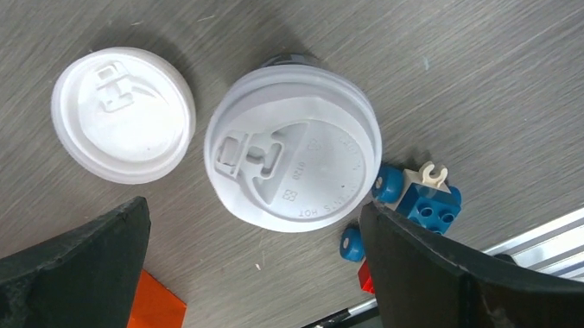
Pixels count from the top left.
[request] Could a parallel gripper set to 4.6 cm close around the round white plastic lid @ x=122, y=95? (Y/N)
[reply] N
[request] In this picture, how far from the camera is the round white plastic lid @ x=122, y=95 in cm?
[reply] 24.7 cm
